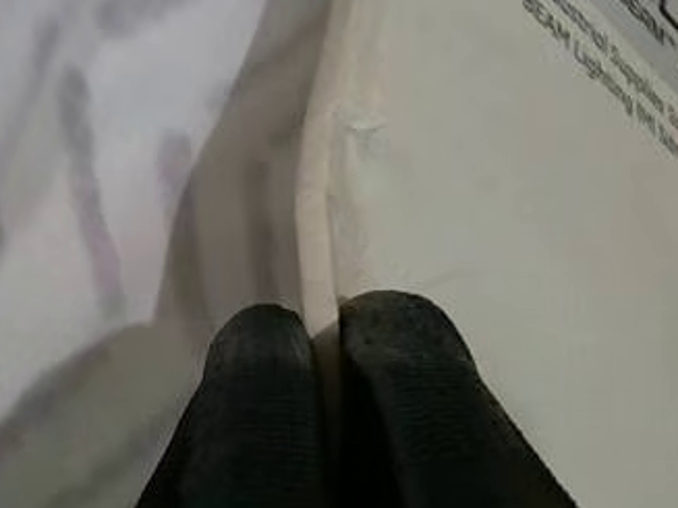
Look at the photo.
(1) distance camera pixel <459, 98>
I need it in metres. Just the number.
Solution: 0.125
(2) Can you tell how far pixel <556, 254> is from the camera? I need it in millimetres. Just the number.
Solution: 133
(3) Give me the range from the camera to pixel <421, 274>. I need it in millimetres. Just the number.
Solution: 119
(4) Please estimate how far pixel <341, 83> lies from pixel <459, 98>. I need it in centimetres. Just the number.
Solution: 1.9
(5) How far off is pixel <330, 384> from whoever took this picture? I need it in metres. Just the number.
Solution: 0.088
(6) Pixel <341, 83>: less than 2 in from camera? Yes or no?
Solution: No.
